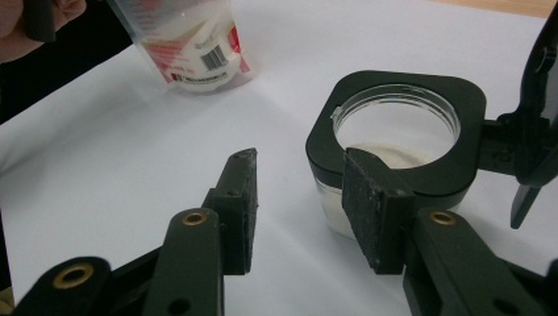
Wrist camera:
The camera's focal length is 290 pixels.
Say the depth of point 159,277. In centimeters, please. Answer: 5.3 centimeters
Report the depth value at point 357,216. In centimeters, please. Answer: 9.1 centimeters
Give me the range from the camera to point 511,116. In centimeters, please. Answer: 11.8 centimeters
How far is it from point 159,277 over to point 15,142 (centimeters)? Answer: 46.4 centimeters
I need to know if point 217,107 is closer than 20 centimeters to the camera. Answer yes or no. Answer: no
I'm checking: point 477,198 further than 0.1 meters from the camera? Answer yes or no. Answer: yes
